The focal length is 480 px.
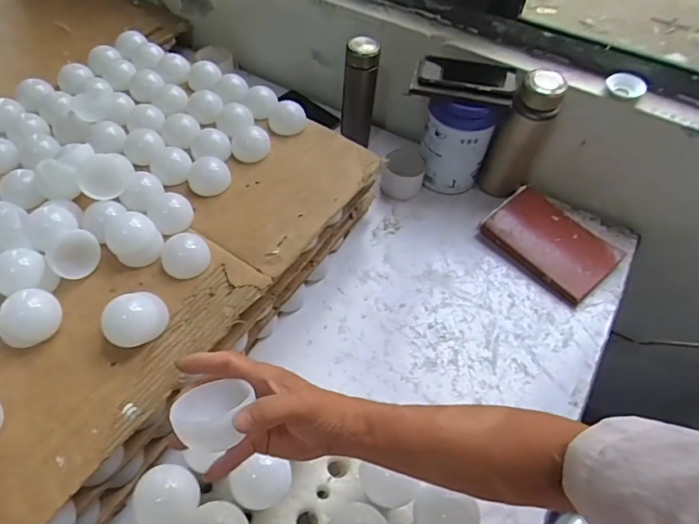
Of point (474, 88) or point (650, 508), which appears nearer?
point (650, 508)

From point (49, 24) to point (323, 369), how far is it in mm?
1050

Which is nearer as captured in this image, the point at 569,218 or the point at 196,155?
the point at 196,155

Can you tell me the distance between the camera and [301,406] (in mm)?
361

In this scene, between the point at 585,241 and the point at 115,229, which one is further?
the point at 585,241

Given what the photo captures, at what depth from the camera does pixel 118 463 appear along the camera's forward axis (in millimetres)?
543

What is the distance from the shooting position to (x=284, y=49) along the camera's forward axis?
1.110 meters

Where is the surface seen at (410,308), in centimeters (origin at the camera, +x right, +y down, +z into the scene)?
(10.0, 7.8, 81.8)

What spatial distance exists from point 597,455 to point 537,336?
1.457 feet

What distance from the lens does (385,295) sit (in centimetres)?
83.0

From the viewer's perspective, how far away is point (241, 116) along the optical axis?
819 mm

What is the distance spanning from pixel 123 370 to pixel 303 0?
2.717ft

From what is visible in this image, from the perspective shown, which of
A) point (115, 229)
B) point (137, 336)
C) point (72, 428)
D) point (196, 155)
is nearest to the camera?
point (72, 428)

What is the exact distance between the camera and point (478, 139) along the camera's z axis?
2.887 ft

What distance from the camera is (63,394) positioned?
0.541 m

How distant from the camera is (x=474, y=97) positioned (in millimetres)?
812

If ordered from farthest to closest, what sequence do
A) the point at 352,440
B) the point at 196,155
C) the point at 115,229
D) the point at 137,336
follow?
the point at 196,155, the point at 115,229, the point at 137,336, the point at 352,440

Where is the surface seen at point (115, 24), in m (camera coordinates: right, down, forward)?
(-0.555, -0.565, 1.107)

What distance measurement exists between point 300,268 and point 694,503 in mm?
543

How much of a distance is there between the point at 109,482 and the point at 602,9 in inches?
47.45

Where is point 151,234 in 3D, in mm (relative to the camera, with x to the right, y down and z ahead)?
(-272, -38, 642)

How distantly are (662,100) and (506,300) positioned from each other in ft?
1.293

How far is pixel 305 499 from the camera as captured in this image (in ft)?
1.879
